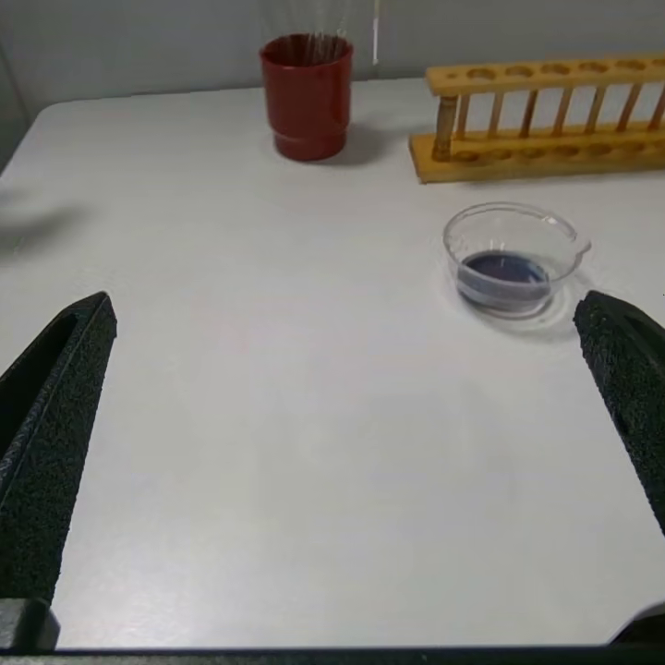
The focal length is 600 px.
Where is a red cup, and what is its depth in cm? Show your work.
Pixel: (322, 77)
Edge pixels: (266, 97), (349, 97)
Span in the image = 349 - 266 = 83 px
Physical span ≈ 7.3 cm
Distance from the camera = focal length · physical span / span in the image = 600 · 7.3 / 83 = 52.8 cm
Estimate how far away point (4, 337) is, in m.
0.410
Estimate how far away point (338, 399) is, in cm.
35.5
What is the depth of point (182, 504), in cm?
31.2
